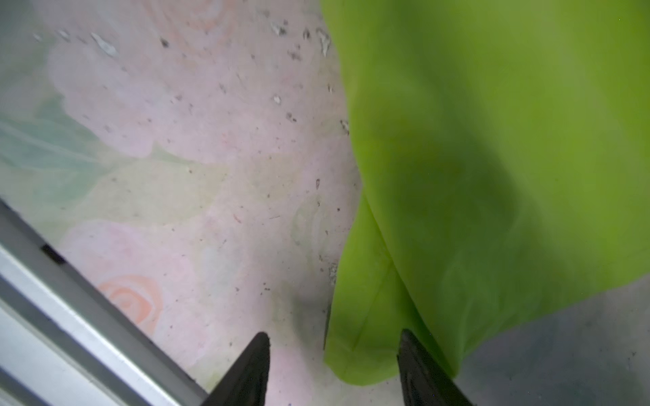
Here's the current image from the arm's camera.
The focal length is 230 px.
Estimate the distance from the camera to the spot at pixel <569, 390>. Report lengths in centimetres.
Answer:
16.4 centimetres
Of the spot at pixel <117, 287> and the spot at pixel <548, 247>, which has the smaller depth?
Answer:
the spot at pixel <117, 287>
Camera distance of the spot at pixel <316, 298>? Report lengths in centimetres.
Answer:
12.3 centimetres
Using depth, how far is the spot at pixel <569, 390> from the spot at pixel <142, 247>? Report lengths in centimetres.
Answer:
28.6 centimetres
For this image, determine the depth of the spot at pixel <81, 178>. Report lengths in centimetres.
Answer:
9.8 centimetres
